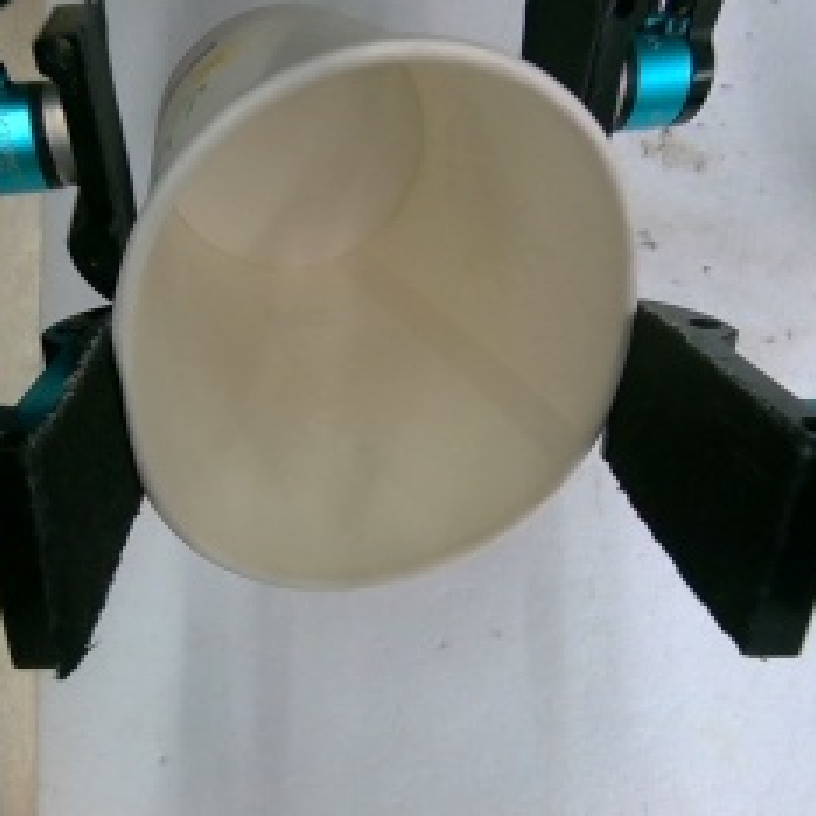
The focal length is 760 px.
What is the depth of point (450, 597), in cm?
19.2
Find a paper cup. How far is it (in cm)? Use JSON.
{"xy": [372, 313], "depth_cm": 13.9}
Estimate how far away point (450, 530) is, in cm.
10.3
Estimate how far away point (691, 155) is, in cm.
22.2
